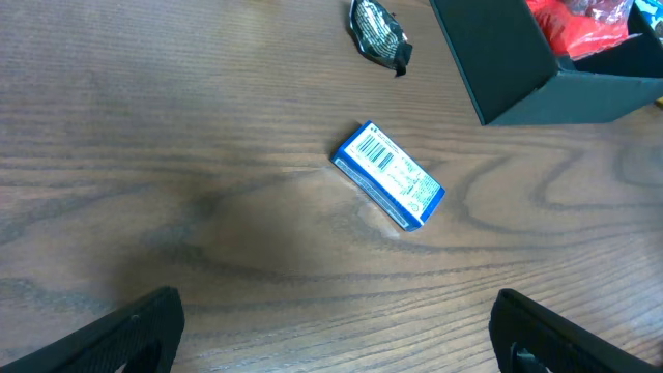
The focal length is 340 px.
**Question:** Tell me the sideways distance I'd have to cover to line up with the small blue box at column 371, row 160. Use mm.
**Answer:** 26 right

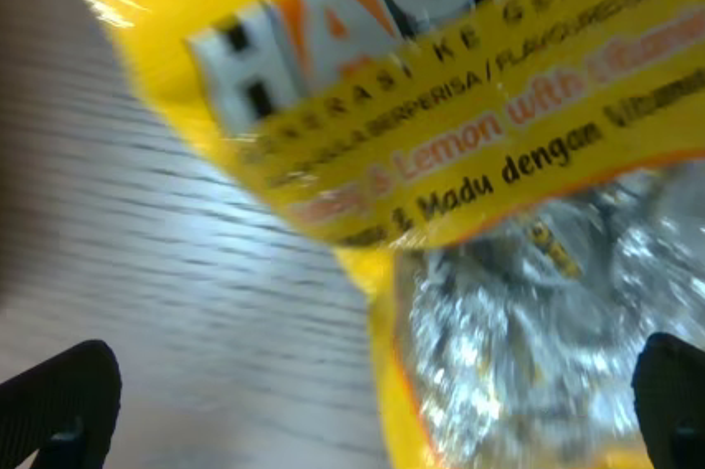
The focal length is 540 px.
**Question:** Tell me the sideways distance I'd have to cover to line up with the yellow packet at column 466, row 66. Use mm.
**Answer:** 16 right

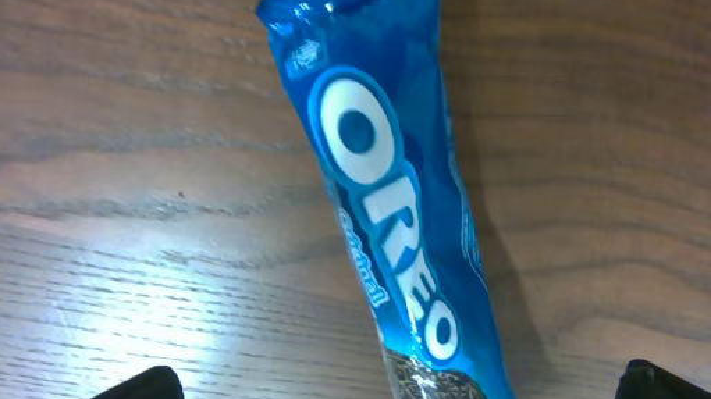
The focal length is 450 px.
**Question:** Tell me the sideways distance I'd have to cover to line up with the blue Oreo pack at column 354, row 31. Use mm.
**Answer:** 11 left

